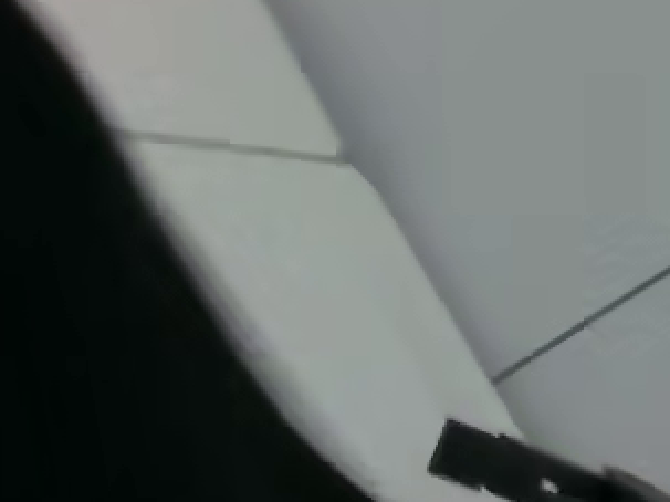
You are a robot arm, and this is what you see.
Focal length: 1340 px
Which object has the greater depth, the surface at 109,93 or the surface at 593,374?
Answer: The surface at 593,374.
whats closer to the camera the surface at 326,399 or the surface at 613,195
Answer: The surface at 326,399.
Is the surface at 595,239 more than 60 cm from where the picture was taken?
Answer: Yes.
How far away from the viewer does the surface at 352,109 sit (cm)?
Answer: Approximately 85.8 cm.
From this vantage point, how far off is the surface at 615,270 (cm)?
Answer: Approximately 78.9 cm.
